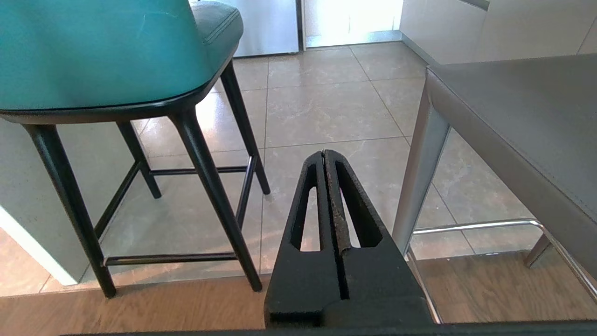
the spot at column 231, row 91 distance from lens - 792 mm
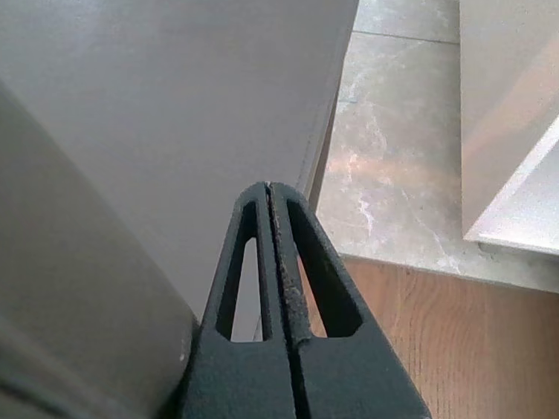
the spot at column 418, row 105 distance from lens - 1055 mm
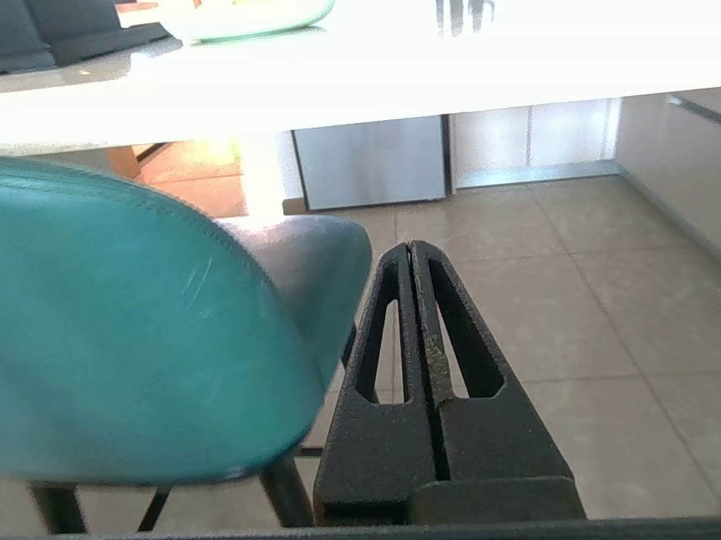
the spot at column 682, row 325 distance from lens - 1292 mm
